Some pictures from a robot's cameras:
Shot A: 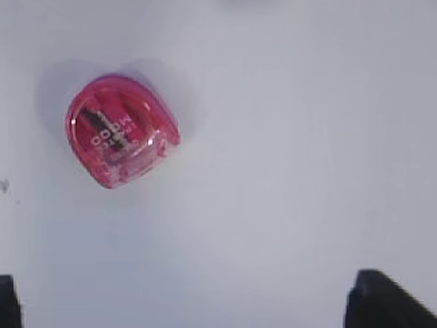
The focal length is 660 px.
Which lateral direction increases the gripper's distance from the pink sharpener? right
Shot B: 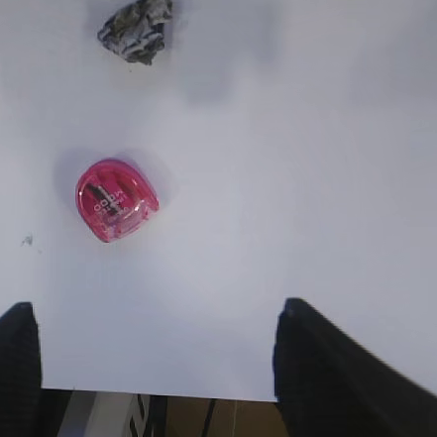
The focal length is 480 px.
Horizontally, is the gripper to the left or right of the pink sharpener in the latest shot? right
